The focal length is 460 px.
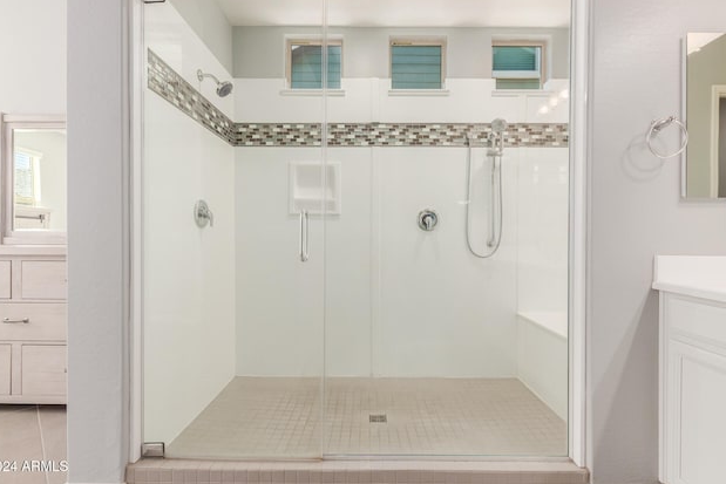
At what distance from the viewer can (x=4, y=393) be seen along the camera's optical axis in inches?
104

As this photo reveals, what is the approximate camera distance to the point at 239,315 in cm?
217

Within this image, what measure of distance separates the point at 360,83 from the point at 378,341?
4.86ft

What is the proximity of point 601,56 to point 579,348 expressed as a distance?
1113 millimetres

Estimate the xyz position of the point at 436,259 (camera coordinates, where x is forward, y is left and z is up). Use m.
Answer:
(2.77, -0.44, -0.11)

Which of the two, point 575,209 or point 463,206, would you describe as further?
point 463,206

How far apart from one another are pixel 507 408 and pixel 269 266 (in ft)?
4.59

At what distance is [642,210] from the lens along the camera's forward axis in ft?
5.76

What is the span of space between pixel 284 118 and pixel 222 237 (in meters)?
0.63

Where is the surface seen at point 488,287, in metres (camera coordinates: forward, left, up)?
(2.74, -0.74, -0.27)

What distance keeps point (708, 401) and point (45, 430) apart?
298 cm

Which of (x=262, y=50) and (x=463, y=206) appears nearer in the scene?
(x=262, y=50)

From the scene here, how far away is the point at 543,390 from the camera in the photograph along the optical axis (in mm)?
2262

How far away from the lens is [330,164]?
2.51 meters

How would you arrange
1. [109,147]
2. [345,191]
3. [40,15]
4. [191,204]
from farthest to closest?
[40,15] > [345,191] > [191,204] > [109,147]

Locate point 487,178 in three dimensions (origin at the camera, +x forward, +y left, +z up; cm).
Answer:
(274, -74, 38)

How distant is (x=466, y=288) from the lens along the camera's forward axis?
9.05 feet

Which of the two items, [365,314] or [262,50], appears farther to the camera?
[365,314]

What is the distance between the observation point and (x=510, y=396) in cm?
249

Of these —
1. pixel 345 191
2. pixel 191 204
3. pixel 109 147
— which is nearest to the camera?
pixel 109 147

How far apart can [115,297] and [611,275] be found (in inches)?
74.0

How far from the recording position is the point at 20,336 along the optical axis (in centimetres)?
263

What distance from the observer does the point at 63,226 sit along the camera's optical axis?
2.98 metres
